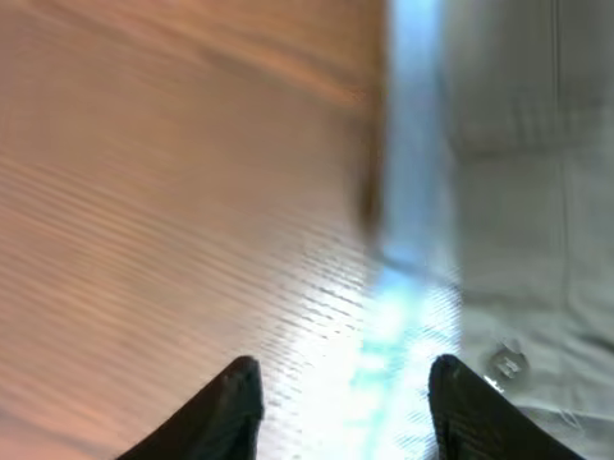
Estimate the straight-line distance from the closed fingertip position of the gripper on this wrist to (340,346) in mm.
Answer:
83

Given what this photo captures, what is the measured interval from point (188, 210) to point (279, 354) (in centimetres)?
7.5

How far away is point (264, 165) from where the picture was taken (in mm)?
175

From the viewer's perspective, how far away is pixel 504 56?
14.6 centimetres

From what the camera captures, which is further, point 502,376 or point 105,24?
point 105,24

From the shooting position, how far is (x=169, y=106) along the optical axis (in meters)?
0.18

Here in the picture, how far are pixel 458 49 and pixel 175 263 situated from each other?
0.483 ft

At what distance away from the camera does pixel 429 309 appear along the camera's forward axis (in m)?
0.17

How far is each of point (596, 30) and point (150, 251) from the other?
0.20m

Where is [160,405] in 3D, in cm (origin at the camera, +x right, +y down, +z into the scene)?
(-6.9, 8.3, 20.3)

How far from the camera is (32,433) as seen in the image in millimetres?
224

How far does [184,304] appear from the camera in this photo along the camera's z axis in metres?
0.19

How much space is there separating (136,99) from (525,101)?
6.27 inches

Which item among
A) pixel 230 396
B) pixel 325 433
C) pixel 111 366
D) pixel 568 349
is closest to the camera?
pixel 230 396

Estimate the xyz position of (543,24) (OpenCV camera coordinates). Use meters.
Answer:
(0.085, -0.074, 0.142)

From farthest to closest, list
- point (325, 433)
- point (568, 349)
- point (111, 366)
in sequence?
point (111, 366), point (325, 433), point (568, 349)

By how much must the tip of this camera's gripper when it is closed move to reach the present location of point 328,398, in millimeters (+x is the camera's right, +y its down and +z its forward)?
(2, 40, 86)

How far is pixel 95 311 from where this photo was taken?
0.673 feet

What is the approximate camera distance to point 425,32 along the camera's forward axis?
15.2cm

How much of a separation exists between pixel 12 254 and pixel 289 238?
140 millimetres

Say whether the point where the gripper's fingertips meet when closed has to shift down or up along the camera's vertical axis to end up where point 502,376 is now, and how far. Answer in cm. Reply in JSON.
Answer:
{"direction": "down", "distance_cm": 2.5}

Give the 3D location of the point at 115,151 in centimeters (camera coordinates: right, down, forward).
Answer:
(-8.4, -3.5, 19.2)

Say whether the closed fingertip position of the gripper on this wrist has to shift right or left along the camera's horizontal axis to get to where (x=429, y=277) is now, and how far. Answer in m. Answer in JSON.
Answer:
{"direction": "right", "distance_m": 0.041}

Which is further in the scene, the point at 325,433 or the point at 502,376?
the point at 325,433

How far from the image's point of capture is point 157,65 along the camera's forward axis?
0.597 feet

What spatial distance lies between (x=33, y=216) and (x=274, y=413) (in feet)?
0.48

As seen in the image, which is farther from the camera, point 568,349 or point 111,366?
point 111,366
